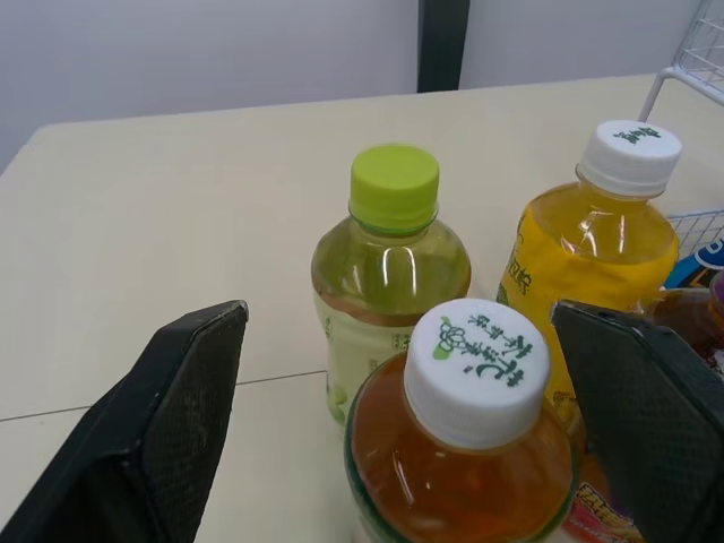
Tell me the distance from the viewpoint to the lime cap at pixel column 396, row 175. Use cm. ~14.1 centimeters
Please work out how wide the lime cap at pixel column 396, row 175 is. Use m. ~0.027 meters
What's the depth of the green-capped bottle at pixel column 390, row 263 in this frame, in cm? ~15.4 centimeters
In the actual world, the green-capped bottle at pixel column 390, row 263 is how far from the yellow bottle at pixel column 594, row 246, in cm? ~7.7 centimeters
